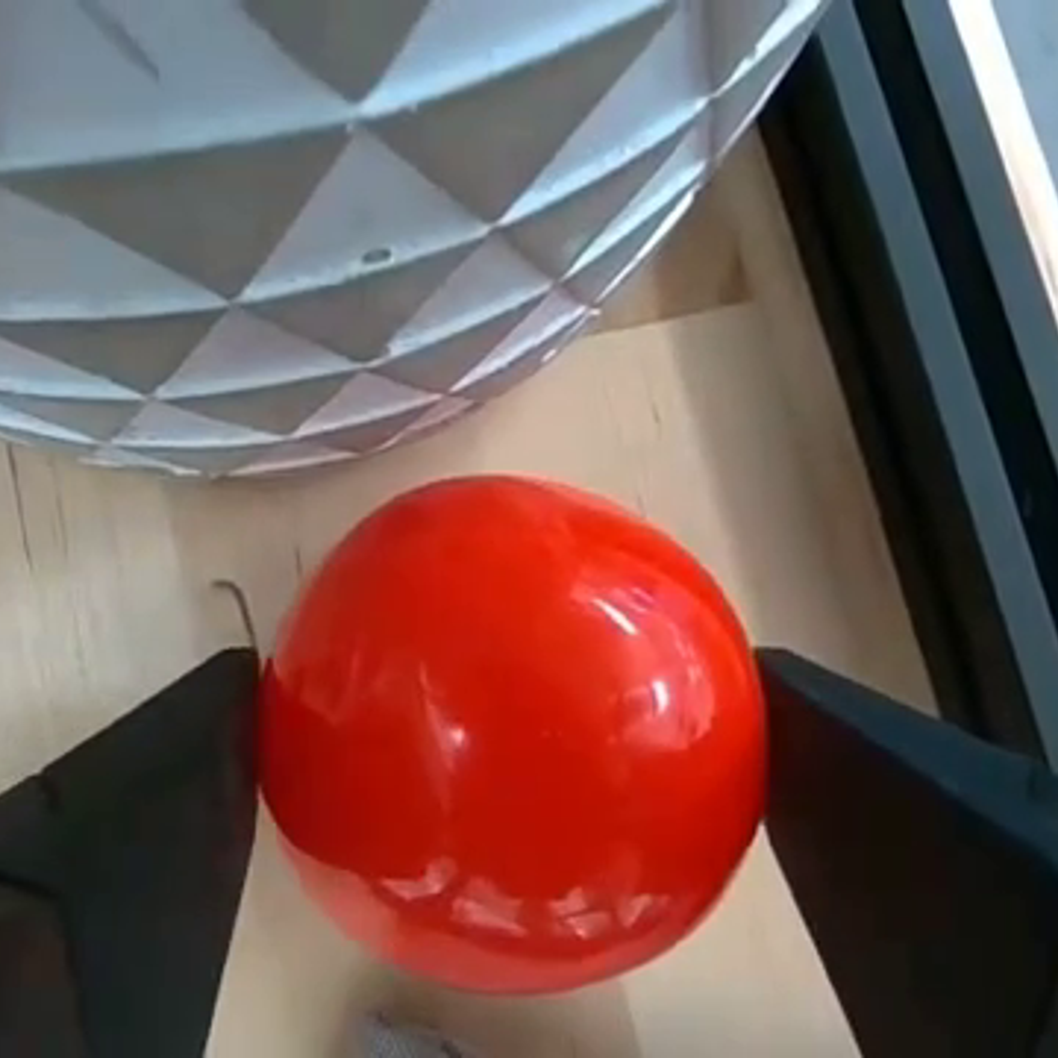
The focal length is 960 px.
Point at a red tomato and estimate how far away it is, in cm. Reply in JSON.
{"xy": [515, 730], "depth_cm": 8.5}
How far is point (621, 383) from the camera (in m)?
0.137
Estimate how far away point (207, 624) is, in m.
0.130
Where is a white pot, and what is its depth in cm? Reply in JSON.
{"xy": [151, 207], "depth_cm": 4.9}
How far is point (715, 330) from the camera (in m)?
0.139
